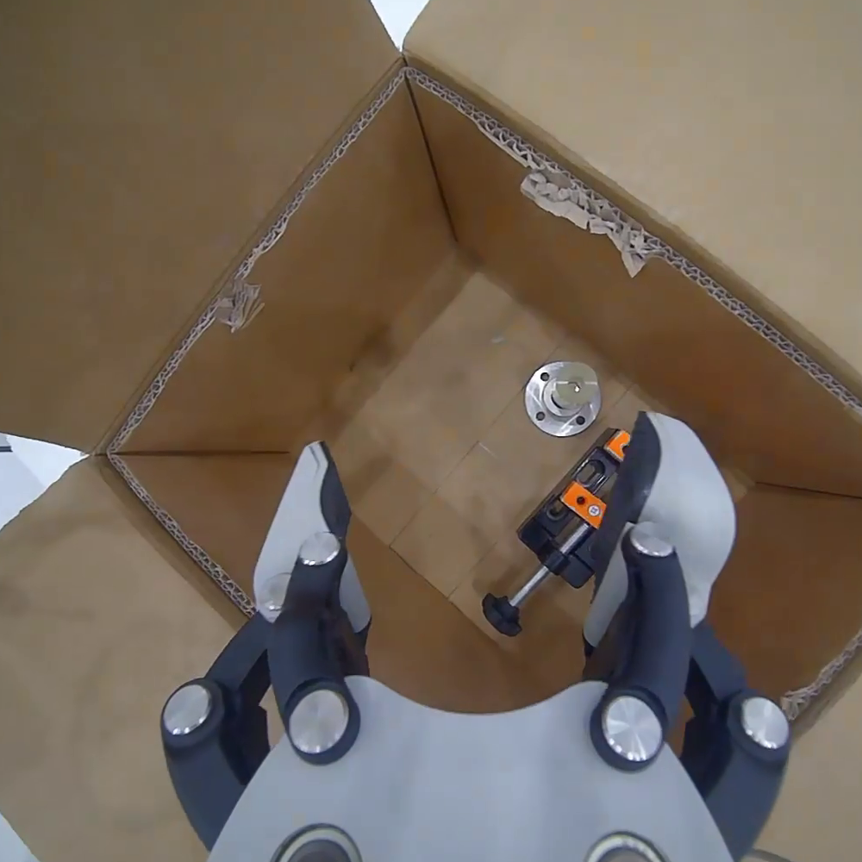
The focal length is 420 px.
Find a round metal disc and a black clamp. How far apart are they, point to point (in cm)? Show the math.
Round metal disc: pixel (564, 401), depth ≈ 31.4 cm
Black clamp: pixel (567, 518), depth ≈ 29.2 cm
Gap across the image ≈ 8.1 cm
Depth gap = 31.4 - 29.2 = 2.2 cm
Total distance = √(gap across the image² + depth gap²) = √(8.1² + 2.2²) = 8.4 cm
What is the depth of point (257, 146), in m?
0.16
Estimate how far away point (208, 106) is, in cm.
14.1
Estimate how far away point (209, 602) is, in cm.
17.2
